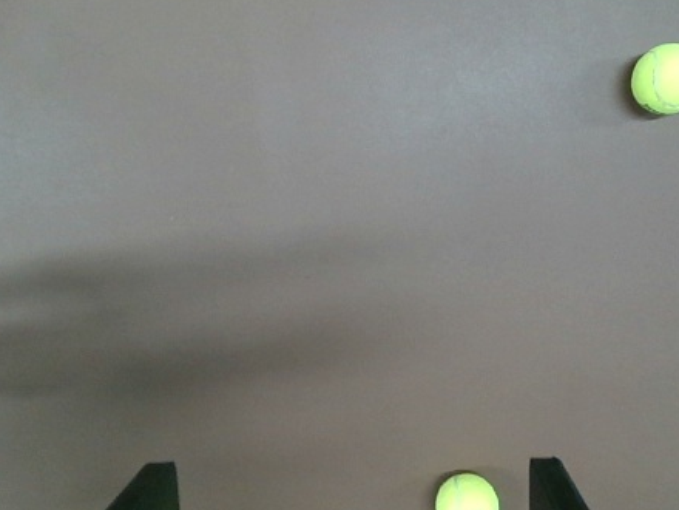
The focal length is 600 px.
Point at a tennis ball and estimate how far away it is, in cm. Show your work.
Location: (670, 71)
Edge pixels: (668, 44), (668, 113)
Apparent span = 113 − 44 = 69 px
True span ≈ 6.4 cm
Distance from the camera = focal length × true span ÷ apparent span = 600 × 6.4 ÷ 69 = 55.7 cm
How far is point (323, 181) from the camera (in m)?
0.622
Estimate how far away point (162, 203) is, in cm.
62.4
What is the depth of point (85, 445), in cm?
67.0
